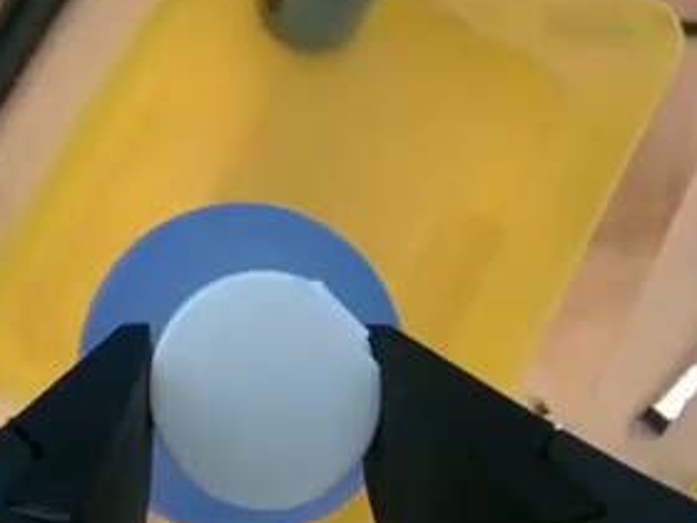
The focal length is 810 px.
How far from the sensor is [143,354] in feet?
0.300

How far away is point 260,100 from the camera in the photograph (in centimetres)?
36.2

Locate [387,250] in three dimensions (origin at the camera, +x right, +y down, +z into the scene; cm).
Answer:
(1.5, -0.5, 36.8)

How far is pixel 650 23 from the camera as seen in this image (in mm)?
339

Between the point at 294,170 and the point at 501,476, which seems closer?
the point at 501,476

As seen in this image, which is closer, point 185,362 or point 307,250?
point 185,362

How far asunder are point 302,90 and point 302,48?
19mm

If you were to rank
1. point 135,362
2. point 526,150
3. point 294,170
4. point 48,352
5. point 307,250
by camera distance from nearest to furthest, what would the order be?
point 135,362 → point 307,250 → point 48,352 → point 294,170 → point 526,150

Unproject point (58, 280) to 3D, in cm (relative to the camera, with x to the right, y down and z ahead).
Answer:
(-12.4, 0.9, 33.1)

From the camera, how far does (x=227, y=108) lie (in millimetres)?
358

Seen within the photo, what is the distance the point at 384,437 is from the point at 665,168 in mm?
343

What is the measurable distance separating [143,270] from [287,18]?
255mm

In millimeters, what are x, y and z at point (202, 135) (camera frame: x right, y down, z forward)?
(-65, -56, 354)

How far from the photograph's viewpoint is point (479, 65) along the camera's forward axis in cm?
38.8

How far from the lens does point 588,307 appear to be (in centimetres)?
38.8

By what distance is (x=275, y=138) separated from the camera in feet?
1.187

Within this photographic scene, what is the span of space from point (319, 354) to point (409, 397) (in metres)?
0.011

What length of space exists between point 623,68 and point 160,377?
0.324m

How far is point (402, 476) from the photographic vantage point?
0.091m

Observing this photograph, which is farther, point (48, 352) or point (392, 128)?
point (392, 128)

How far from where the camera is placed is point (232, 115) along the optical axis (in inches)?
14.10

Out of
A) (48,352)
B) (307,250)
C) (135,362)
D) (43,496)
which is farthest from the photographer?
(48,352)

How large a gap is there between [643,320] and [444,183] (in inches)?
4.17
